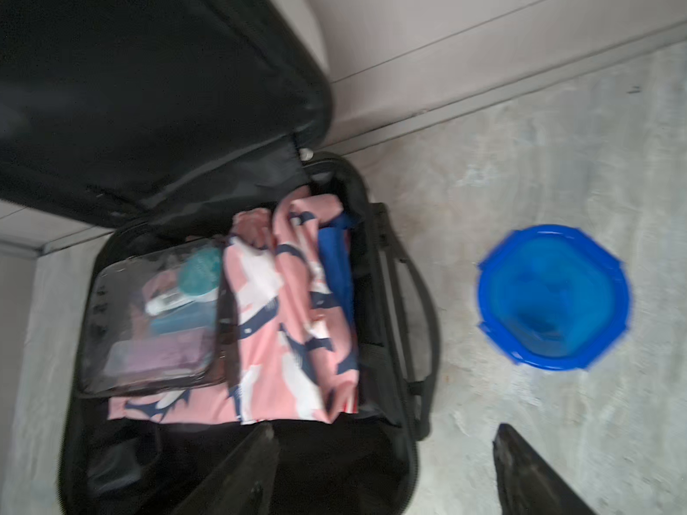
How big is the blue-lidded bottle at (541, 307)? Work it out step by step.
True size ≈ 8.7 cm
Endpoints: (499, 348), (603, 248)
Apparent size = √((603 - 499)² + (348 - 248)²) = 144 px
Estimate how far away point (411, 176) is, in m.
0.386
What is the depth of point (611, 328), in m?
0.173
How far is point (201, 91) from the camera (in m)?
0.254
